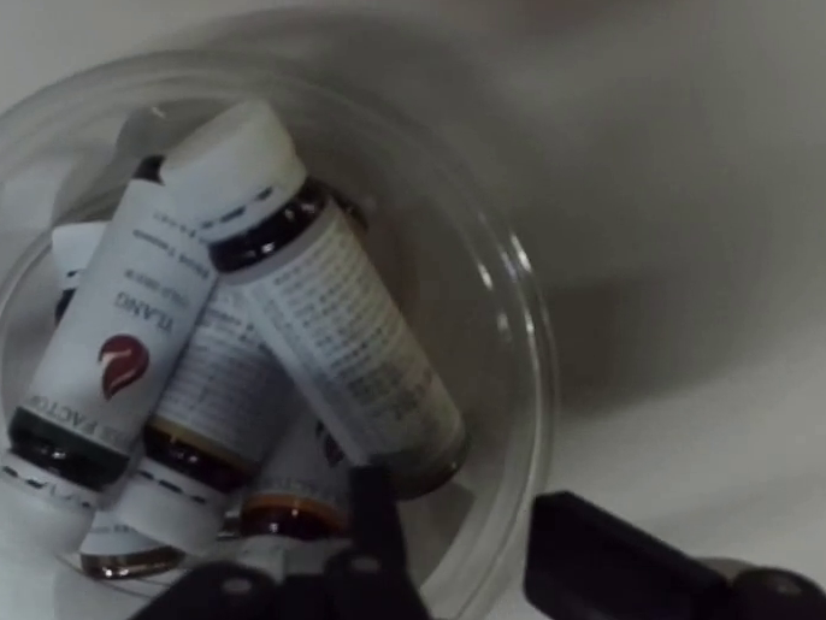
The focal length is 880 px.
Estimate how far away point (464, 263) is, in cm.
22.7
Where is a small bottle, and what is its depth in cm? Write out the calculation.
Pixel: (270, 222)
Edge pixels: (203, 127), (437, 485)
Span in pixels = sqrt((437 - 203)**2 + (485 - 127)**2) = 428 px
Actual span ~ 7.9 cm
Distance = focal length * actual span / span in pixels = 880 * 7.9 / 428 = 16.2 cm
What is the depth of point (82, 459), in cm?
16.2
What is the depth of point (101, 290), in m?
0.163
